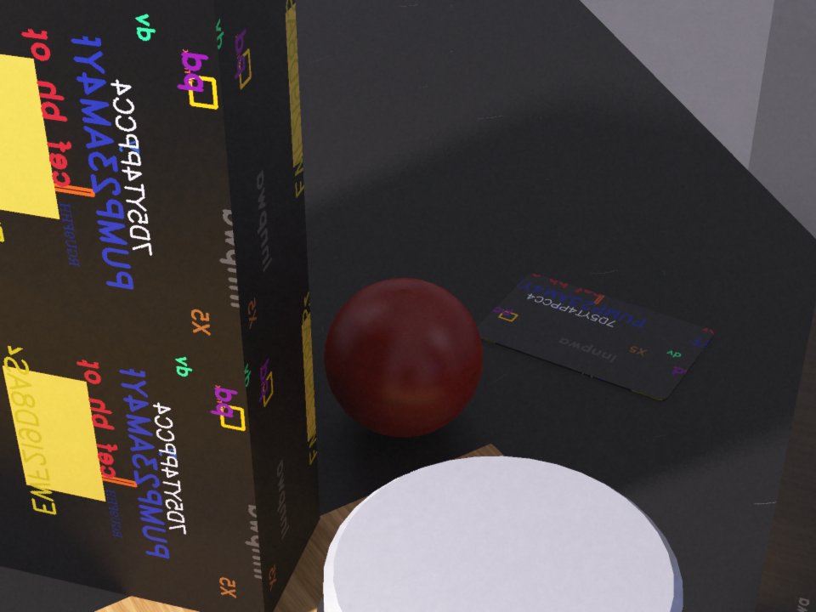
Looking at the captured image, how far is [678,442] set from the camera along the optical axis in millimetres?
532

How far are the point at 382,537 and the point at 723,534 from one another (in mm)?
234

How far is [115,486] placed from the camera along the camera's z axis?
0.439 meters

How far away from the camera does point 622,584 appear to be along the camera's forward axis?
0.279 metres

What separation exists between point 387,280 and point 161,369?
13.4 centimetres

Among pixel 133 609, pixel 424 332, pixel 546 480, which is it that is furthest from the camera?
pixel 424 332

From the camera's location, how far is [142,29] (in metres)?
0.345

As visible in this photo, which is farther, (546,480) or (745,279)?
(745,279)

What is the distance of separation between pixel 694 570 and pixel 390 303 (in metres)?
0.138

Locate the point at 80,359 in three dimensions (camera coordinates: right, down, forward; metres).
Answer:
(-0.095, 0.016, 0.413)

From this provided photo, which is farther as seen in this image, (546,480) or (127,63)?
(127,63)

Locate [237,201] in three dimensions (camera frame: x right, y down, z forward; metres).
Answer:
(-0.044, -0.027, 0.370)

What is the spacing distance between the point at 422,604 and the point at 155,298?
14.9 centimetres

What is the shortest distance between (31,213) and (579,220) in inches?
12.99

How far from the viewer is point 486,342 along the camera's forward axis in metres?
0.584

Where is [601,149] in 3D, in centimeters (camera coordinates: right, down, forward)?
(9.8, -7.9, 71.9)

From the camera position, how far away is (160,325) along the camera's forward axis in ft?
1.300

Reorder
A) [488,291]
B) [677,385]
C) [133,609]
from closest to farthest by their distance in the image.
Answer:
[133,609]
[677,385]
[488,291]

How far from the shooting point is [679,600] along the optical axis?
0.911ft

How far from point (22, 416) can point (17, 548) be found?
0.196ft

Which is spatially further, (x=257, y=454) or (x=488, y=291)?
(x=488, y=291)

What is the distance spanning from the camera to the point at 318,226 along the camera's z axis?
25.90 inches

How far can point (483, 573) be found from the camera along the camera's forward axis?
28.2 centimetres
